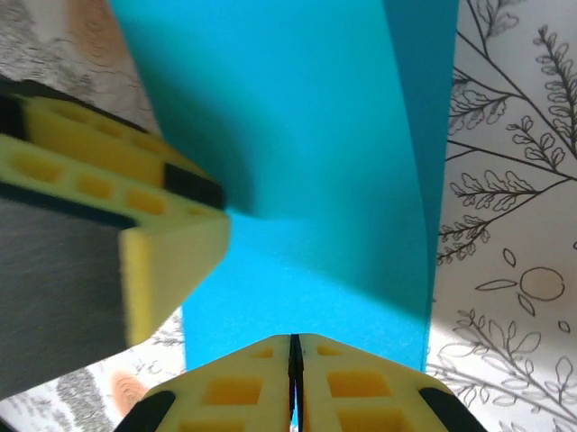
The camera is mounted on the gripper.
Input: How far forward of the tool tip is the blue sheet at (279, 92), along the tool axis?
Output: Around 0.040m.
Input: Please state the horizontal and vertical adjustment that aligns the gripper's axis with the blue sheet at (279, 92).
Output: Left: 0.004m, up: 0.061m.
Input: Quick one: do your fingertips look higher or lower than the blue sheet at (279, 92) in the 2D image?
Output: Lower.
